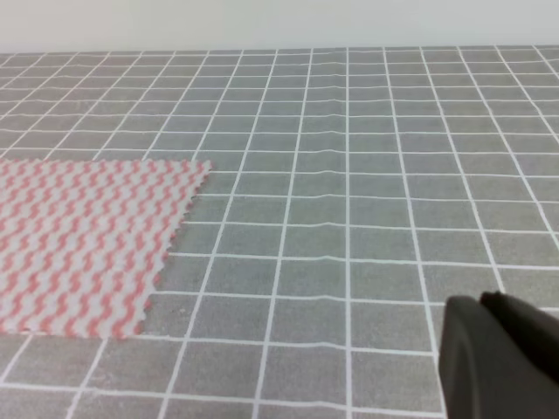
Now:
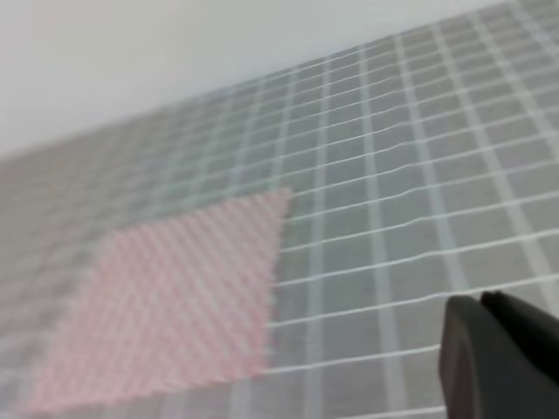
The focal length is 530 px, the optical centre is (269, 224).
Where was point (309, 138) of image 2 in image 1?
[243, 122]
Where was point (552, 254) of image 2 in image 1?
[440, 285]
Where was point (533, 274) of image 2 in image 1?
[418, 299]
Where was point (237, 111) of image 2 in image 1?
[177, 76]
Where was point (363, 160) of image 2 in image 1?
[290, 156]
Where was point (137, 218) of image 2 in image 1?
[39, 153]
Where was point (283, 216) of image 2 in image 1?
[197, 190]
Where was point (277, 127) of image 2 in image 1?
[213, 103]
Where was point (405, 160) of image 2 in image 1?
[329, 166]
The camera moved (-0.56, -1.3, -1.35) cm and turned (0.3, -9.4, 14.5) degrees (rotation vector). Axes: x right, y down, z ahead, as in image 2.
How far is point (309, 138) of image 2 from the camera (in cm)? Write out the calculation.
In image 1: (243, 122)
Lens distortion: small
Corrected for the turn = (243, 122) rotated by (-0.3, 9.4, -14.5) degrees = (305, 123)
Shift in y = 123 - 138 = -15 px
Pixels from centre = 123 - 224 = -101 px
Depth = (focal length * move down - pixels from centre * move ahead) / shift = (530 * (-1.3) - (-101) * (-1.35)) / (-15) = (-689 - 136.35) / (-15) = -825.35 / (-15) = 55.0 cm
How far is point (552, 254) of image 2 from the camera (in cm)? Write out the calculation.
In image 1: (440, 285)
Lens distortion: small
Corrected for the turn = (440, 285) rotated by (-0.3, 9.4, -14.5) degrees = (553, 233)
Shift in y = 233 - 254 = -21 px
Pixels from centre = 233 - 224 = 9 px
Depth = (focal length * move down - pixels from centre * move ahead) / shift = (530 * (-1.3) - 9 * (-1.35)) / (-21) = (-689 - (-12.15)) / (-21) = -676.85 / (-21) = 32.2 cm
